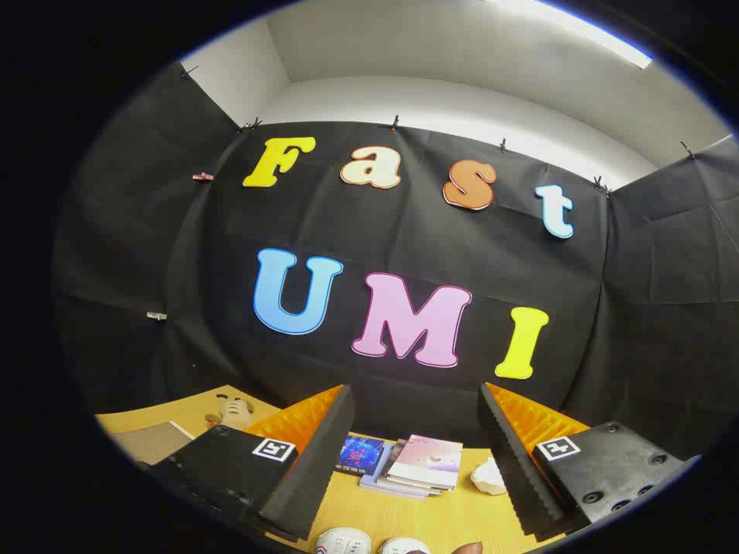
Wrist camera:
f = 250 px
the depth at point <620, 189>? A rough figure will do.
~69 centimeters.
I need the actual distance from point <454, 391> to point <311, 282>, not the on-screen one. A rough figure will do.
~66 centimeters.
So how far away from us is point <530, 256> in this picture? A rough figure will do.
~78 centimeters.
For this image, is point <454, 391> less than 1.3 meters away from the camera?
Yes.
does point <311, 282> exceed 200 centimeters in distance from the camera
No.
